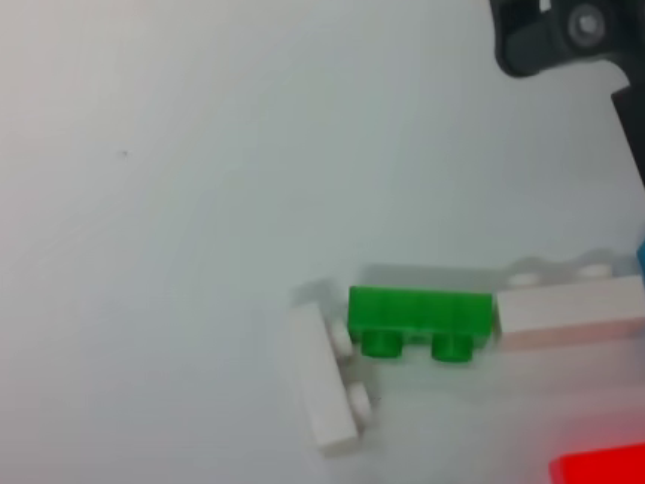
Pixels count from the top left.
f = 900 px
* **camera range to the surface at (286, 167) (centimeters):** 22.7
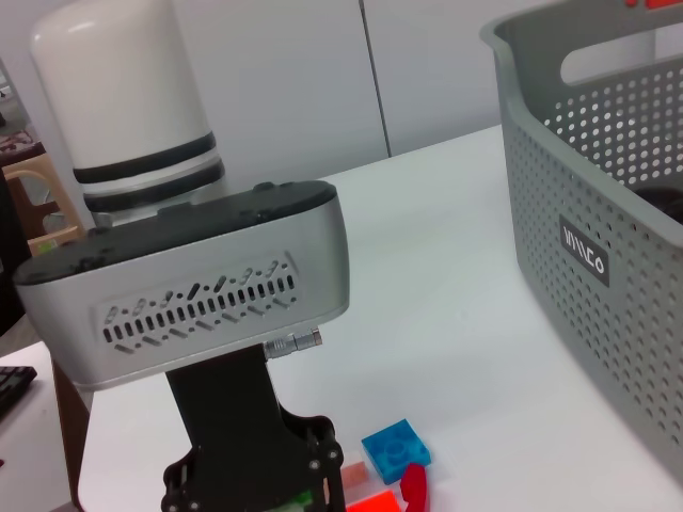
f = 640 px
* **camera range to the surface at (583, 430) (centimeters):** 38.6
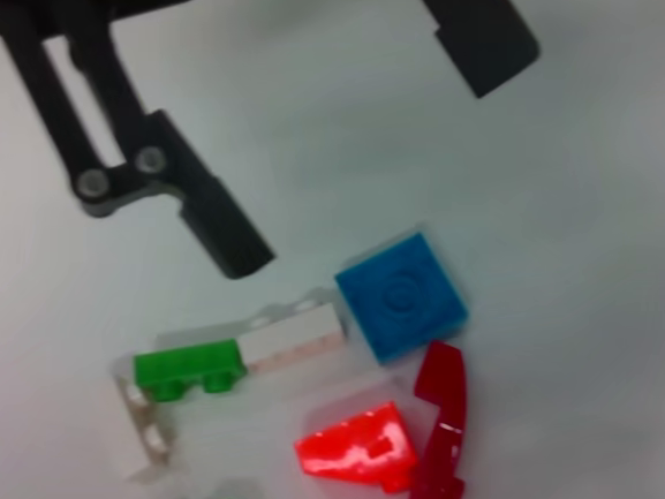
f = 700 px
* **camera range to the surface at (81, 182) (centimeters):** 12.8
